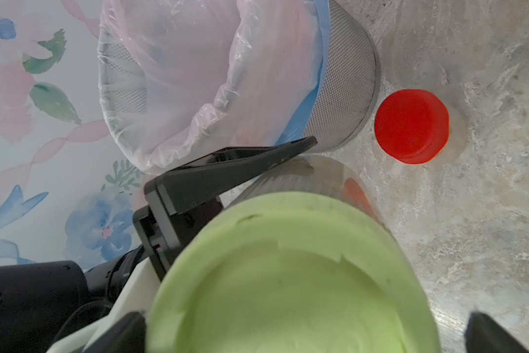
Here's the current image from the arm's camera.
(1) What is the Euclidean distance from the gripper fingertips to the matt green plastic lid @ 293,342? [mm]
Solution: 9
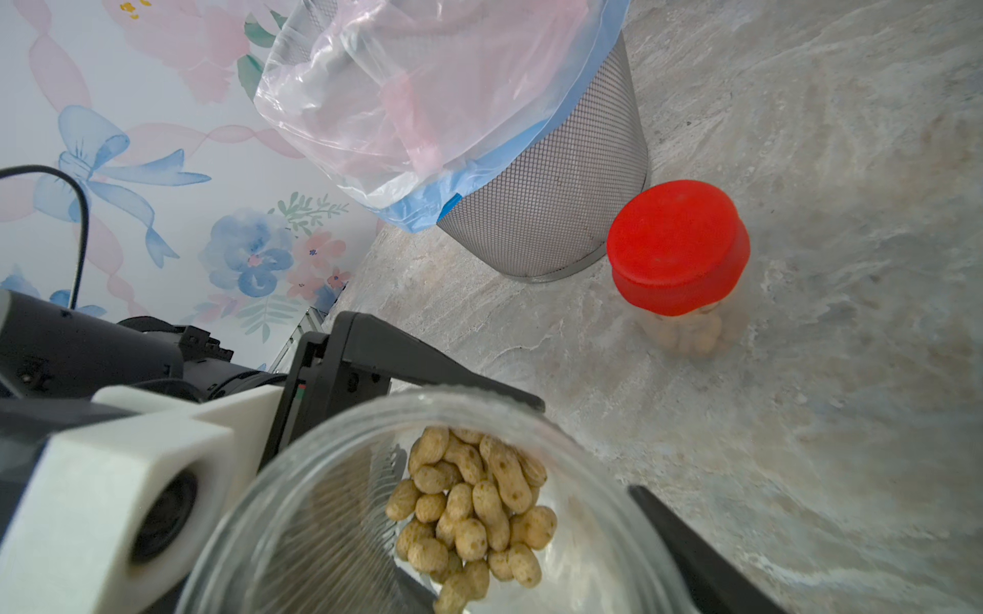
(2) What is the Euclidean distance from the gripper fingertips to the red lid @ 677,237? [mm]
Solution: 173
